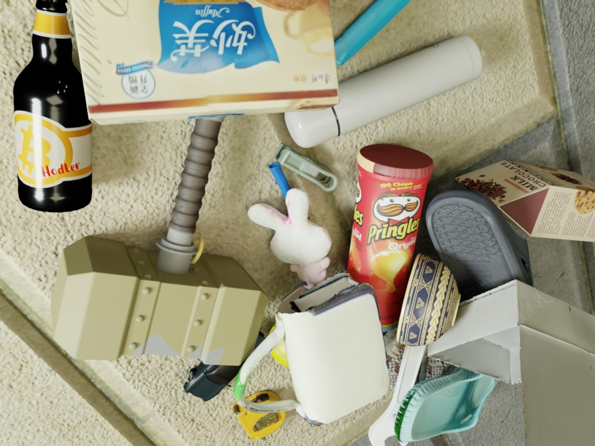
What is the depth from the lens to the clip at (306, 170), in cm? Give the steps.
Edge pixels: (277, 151), (337, 186)
True size parallel to the image plane: about 7.7 cm
Size in the image = sqrt((337 - 277)^2 + (186 - 151)^2) = 69 px
Focal length: about 600 px
Depth = focal length * true size / size in the image = 600 * 7.7 / 69 = 67.0 cm
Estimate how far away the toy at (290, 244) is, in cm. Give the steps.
Edge pixels: (262, 203), (312, 287)
True size parallel to the image plane: about 11.2 cm
Size in the image = sqrt((312 - 262)^2 + (287 - 203)^2) = 98 px
Depth = focal length * true size / size in the image = 600 * 11.2 / 98 = 68.6 cm
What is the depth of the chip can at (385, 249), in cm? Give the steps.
Edge pixels: (421, 151), (382, 331)
True size parallel to the image plane: about 22.1 cm
Size in the image = sqrt((421 - 382)^2 + (331 - 151)^2) = 184 px
Depth = focal length * true size / size in the image = 600 * 22.1 / 184 = 72.1 cm
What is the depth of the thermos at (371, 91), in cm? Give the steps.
Edge pixels: (287, 131), (479, 51)
True size parallel to the image plane: about 22.5 cm
Size in the image = sqrt((479 - 287)^2 + (131 - 51)^2) = 208 px
Depth = focal length * true size / size in the image = 600 * 22.5 / 208 = 64.9 cm
